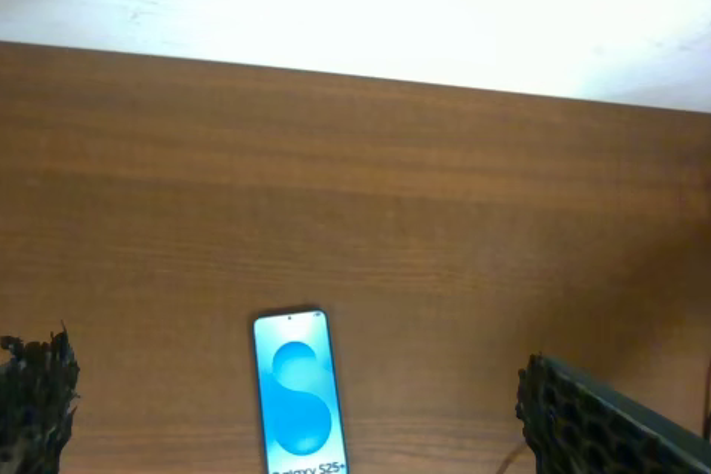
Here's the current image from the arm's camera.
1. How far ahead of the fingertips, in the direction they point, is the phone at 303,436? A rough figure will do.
0.24 m
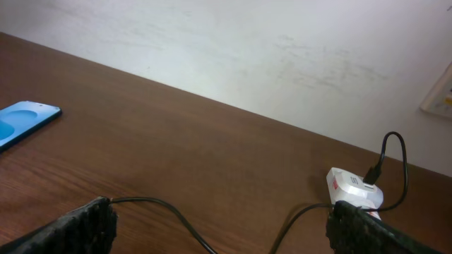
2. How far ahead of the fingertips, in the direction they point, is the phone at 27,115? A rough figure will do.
0.28 m
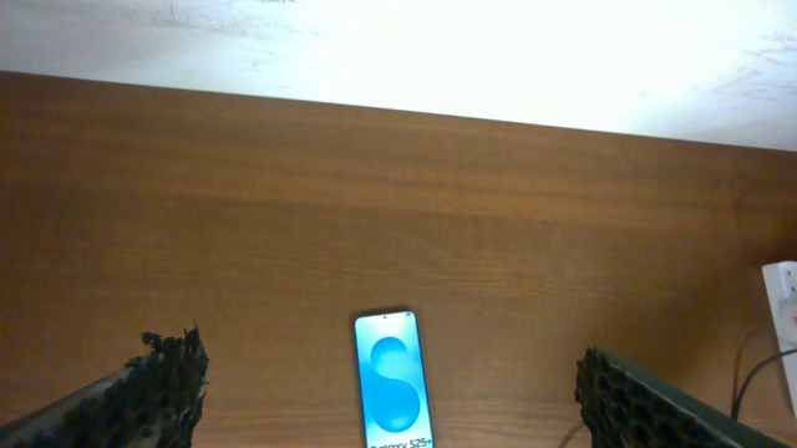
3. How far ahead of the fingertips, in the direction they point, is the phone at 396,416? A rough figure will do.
0.24 m
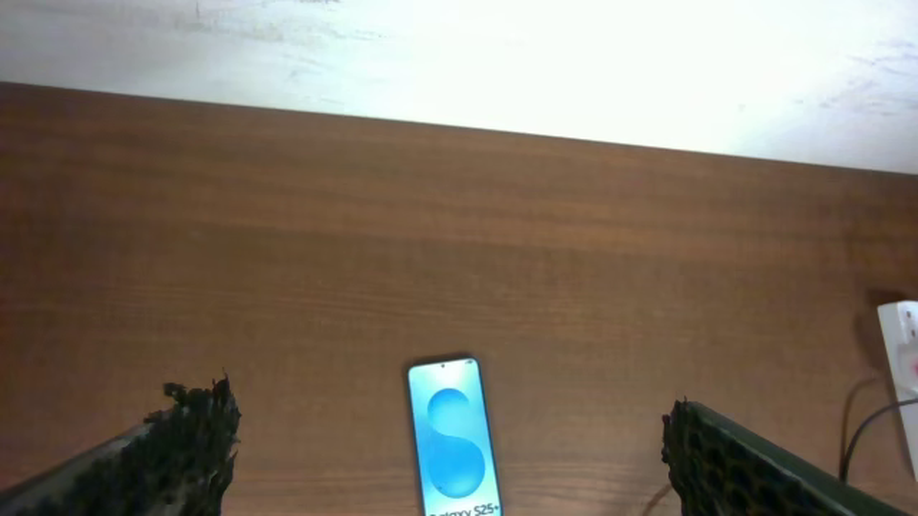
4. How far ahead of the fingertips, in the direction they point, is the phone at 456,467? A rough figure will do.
0.25 m
